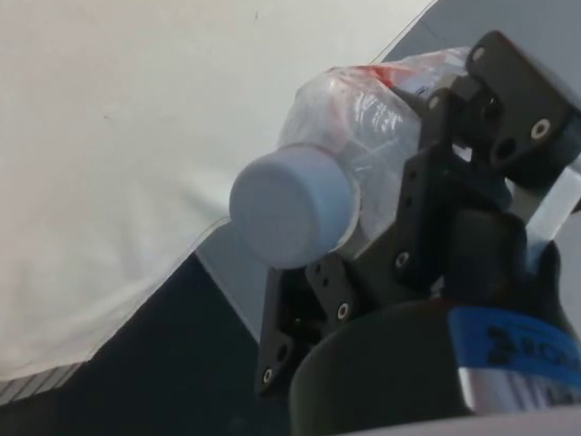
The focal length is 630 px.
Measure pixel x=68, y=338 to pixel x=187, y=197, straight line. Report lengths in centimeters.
A string stretched from pixel x=68, y=338 to pixel x=187, y=197 would measure 29.9 cm.
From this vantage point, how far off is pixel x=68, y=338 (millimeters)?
Pixel x=68, y=338 is at a depth of 916 mm.
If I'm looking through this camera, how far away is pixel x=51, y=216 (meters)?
Looking through the camera, pixel x=51, y=216 is about 0.637 m away.
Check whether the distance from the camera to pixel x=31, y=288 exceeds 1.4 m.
No.
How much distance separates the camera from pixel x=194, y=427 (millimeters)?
In this image, the depth of pixel x=194, y=427 is roughly 1231 mm.
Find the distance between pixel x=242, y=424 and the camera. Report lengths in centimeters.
The distance from the camera to pixel x=242, y=424 is 129.1 cm.
